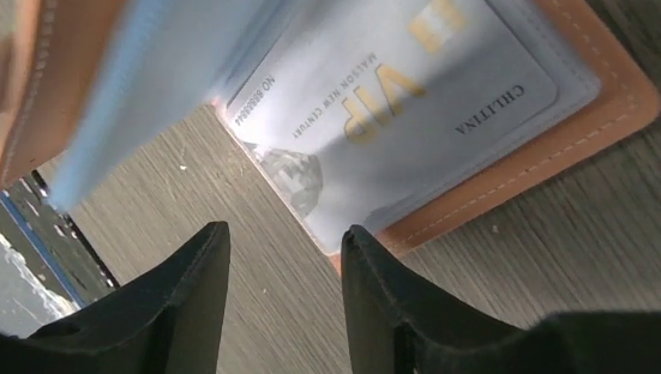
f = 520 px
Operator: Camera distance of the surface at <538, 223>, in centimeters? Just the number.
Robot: 13.3
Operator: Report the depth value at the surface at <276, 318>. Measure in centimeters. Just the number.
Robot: 22.0
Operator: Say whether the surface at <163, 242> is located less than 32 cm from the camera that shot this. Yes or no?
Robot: Yes
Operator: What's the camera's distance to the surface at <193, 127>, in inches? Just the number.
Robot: 7.5
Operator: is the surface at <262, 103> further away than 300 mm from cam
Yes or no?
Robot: No
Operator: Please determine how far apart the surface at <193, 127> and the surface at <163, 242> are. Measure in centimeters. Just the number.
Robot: 7.9
